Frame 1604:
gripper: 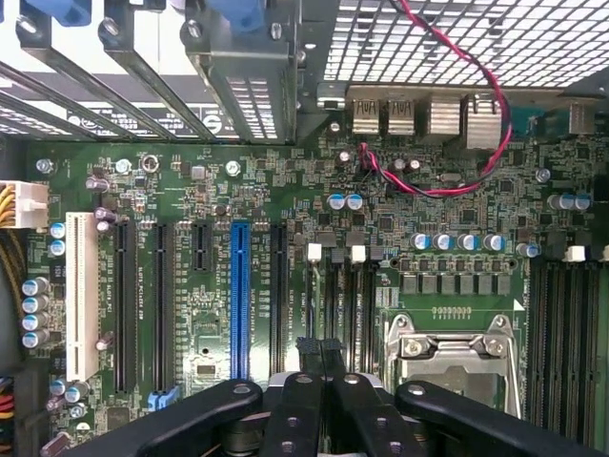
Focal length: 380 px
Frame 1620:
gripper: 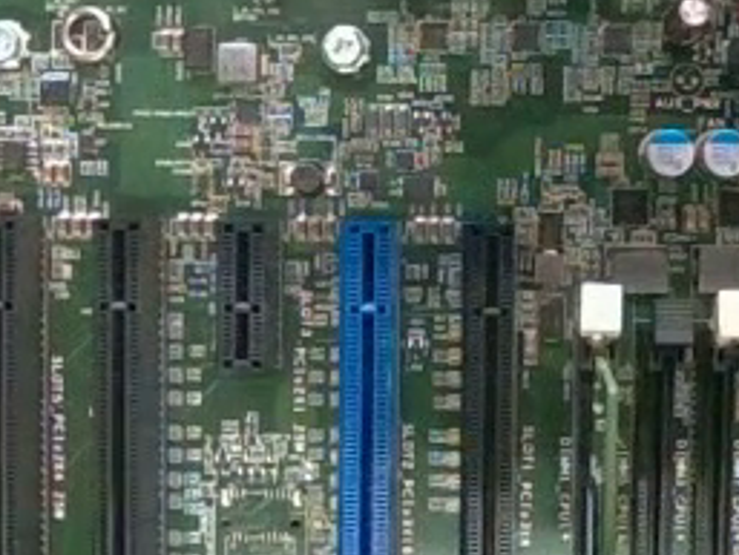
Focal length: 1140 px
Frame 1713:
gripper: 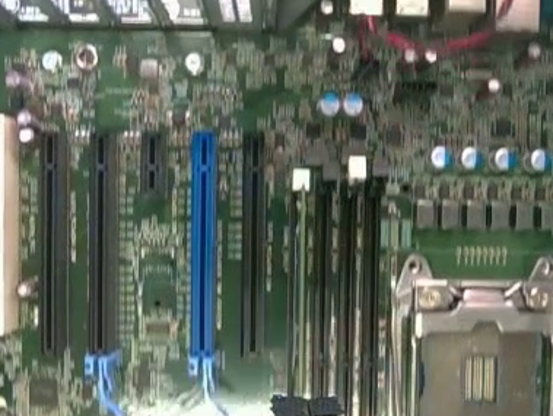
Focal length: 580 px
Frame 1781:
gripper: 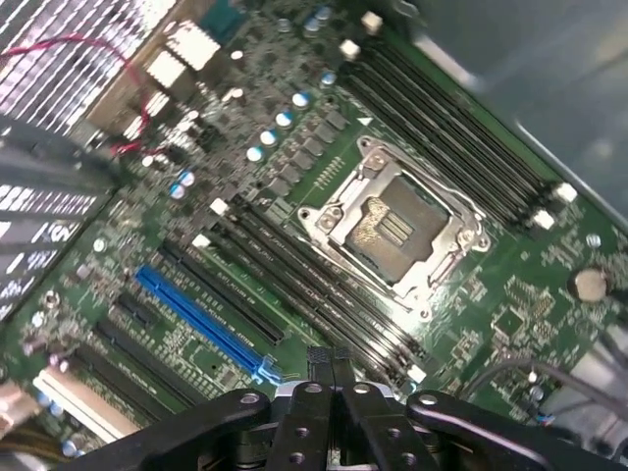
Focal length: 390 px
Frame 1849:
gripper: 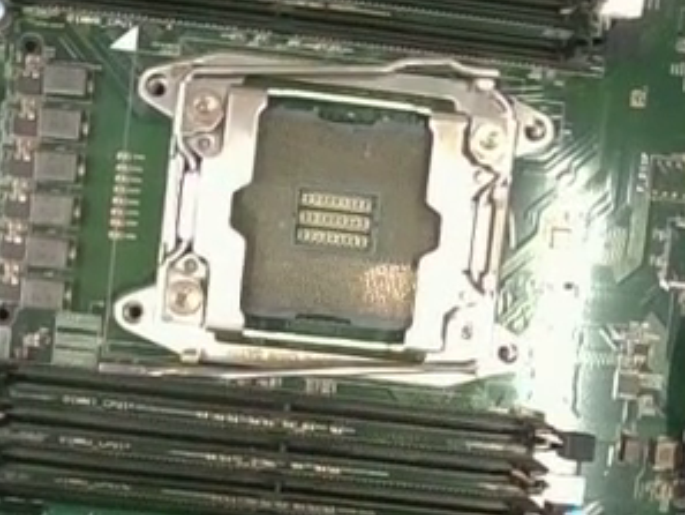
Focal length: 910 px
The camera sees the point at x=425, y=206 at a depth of 227 mm.
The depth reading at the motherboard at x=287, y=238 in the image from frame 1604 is 197 mm.
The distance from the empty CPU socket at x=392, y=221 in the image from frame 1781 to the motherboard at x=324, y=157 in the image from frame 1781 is 56 mm.
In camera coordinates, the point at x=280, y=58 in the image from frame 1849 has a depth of 226 mm.
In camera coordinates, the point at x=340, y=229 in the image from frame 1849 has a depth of 225 mm.
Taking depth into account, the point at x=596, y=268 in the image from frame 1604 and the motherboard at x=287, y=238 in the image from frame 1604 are 166 mm apart.
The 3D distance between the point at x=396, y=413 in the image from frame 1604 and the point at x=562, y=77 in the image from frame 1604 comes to 157 mm.
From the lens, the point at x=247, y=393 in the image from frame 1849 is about 223 mm away.
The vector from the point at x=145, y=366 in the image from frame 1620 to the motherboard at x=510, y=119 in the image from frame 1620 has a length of 76 mm.
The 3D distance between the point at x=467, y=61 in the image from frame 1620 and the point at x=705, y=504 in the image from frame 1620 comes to 87 mm.
